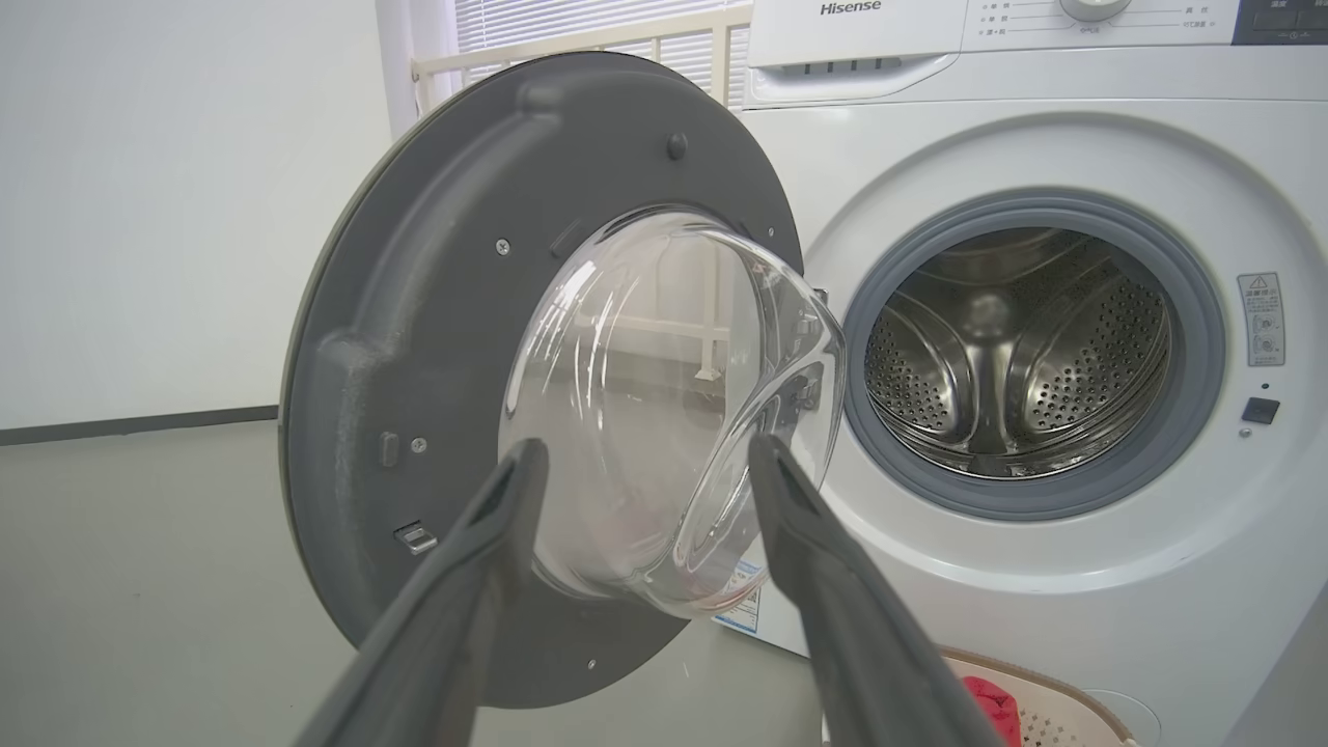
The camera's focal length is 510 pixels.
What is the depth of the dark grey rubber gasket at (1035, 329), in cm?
52.6
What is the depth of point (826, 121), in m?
0.502
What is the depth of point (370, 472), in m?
0.226
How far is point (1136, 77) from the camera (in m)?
0.390
